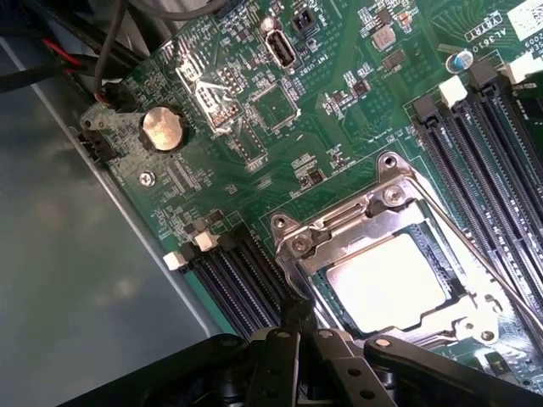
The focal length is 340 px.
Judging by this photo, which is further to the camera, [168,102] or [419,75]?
[168,102]

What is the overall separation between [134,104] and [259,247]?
0.296 feet

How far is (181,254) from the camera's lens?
156mm

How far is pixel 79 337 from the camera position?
0.12m

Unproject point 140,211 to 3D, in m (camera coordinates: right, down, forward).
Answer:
(-0.069, 0.002, 0.175)

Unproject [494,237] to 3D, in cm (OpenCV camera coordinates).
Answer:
(9.2, 1.3, 13.6)

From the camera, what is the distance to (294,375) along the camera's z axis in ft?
0.27

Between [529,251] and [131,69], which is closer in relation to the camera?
[529,251]

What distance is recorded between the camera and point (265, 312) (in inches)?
6.77

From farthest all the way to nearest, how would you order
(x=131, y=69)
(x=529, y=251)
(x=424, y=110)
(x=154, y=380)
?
1. (x=131, y=69)
2. (x=529, y=251)
3. (x=424, y=110)
4. (x=154, y=380)

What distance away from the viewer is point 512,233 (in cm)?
13.5

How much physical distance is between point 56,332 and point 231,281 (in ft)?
0.26

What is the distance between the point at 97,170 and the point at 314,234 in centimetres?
11.2

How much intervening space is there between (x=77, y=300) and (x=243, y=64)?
0.12 metres

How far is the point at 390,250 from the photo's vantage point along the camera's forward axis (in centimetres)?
14.5

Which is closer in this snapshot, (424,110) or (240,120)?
(424,110)

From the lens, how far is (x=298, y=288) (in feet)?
0.54

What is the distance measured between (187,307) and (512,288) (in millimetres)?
154

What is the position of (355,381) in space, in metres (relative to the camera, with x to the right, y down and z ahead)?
(0.020, 0.041, 0.078)

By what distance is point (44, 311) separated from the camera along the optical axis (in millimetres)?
113

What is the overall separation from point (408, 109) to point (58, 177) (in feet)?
0.50

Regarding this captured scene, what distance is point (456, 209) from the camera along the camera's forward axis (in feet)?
0.46

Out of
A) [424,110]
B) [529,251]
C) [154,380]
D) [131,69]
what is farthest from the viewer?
[131,69]
